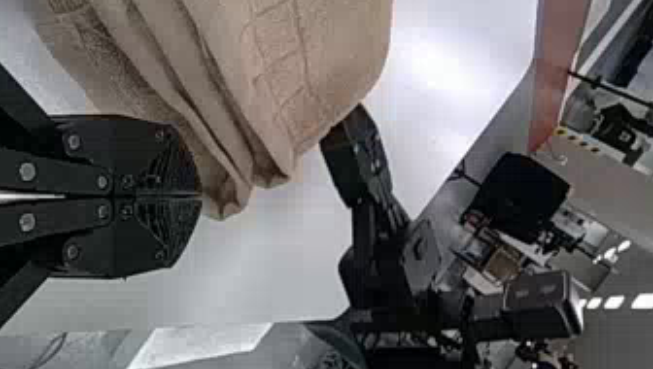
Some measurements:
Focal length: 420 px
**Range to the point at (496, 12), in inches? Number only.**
21.3

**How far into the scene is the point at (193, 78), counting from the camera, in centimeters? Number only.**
23.1

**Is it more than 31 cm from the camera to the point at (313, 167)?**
yes

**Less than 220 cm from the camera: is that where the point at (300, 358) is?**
no

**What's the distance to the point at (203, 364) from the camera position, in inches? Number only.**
79.9

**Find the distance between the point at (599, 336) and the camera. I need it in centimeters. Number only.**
541.1

